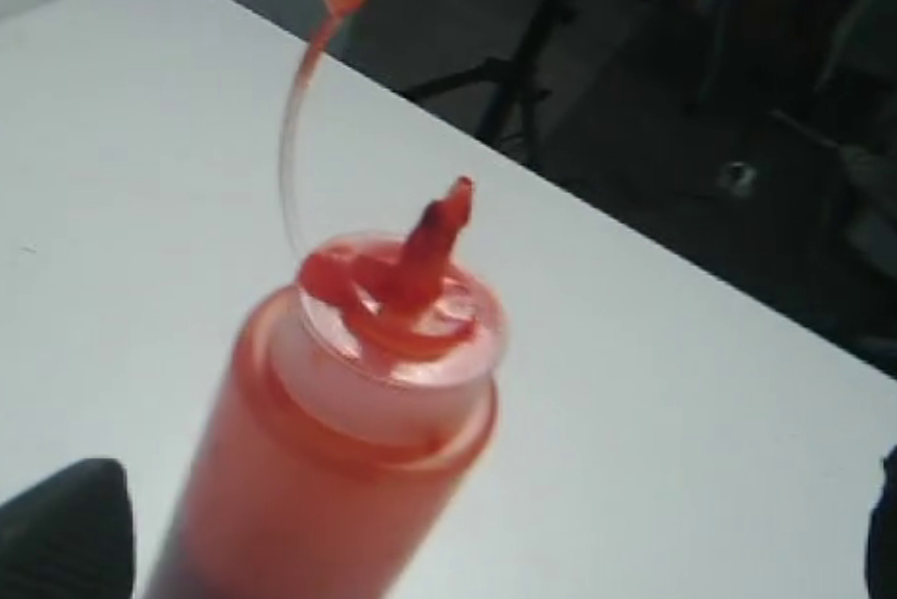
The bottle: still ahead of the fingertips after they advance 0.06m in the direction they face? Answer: yes
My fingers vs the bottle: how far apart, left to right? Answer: 0.034m left
